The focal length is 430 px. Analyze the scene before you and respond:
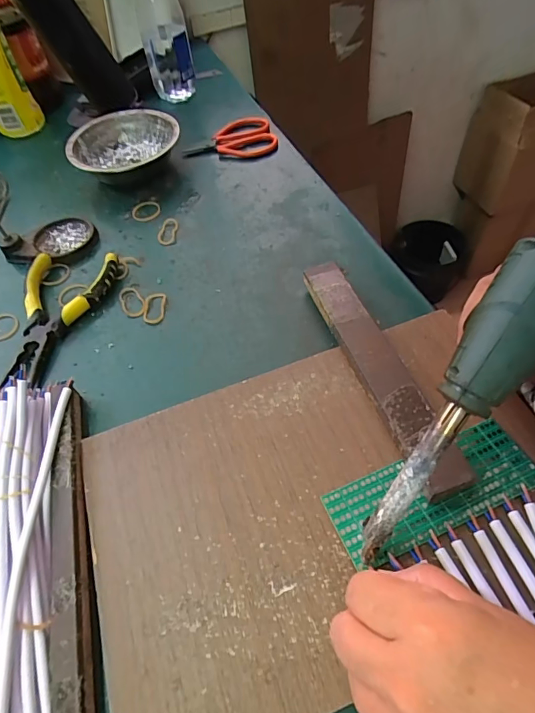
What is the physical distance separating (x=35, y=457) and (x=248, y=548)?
0.157 m

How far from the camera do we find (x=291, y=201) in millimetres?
458

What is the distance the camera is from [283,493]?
279 mm

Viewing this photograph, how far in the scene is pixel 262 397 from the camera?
0.321 meters

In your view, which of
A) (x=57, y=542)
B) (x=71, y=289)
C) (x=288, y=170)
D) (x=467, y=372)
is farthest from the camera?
(x=288, y=170)

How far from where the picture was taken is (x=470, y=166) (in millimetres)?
1016

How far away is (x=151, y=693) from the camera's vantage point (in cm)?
22.3

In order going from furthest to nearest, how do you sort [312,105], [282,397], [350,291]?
[312,105] → [350,291] → [282,397]

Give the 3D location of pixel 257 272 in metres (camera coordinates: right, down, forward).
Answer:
(-0.010, -0.079, 0.407)

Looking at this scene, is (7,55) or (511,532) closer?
(511,532)

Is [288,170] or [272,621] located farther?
[288,170]

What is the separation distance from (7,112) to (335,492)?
24.03 inches

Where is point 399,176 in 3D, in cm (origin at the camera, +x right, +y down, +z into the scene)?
(30.7, -42.0, 100.9)

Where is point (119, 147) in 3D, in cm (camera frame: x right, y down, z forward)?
(-17.9, -25.3, 52.3)

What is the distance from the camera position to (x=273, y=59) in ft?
2.283

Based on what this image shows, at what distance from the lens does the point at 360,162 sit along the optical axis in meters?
0.929

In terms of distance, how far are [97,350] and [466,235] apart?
3.432 ft

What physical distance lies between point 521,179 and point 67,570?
3.678ft

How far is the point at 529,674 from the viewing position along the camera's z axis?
0.158 metres

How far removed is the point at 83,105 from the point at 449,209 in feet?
3.004

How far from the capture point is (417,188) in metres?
1.060

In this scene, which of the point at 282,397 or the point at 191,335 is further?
the point at 191,335

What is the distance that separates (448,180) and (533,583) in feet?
3.448
